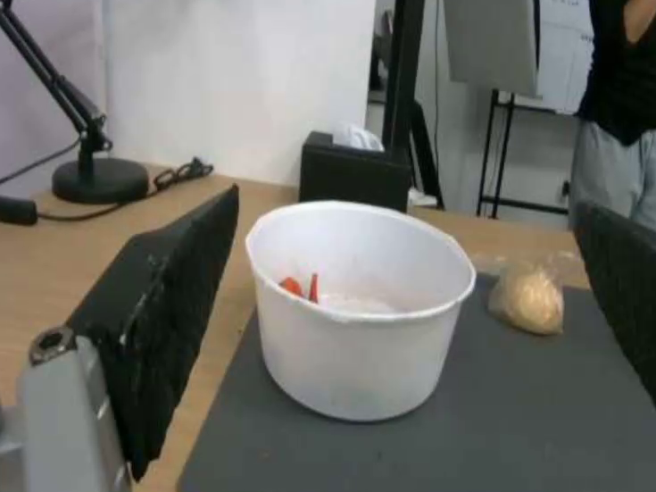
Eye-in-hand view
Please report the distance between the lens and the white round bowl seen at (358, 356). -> 36 centimeters
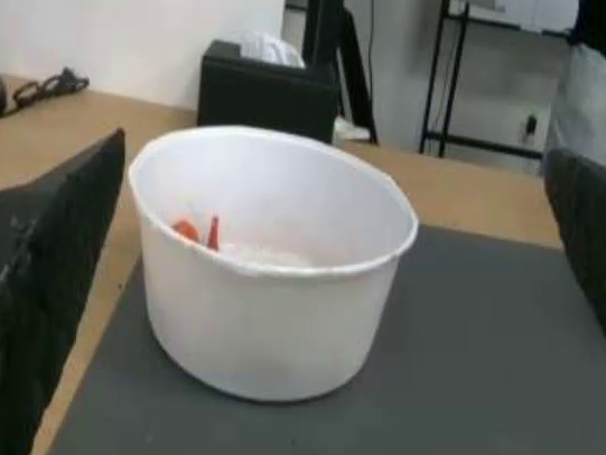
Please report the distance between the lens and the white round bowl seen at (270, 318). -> 36 centimeters
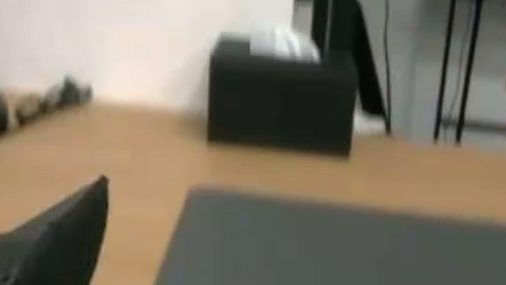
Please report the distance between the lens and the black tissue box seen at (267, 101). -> 75 centimeters
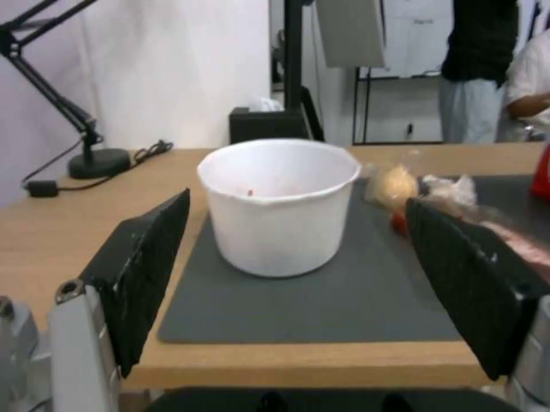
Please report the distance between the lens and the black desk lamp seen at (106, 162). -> 70 centimeters
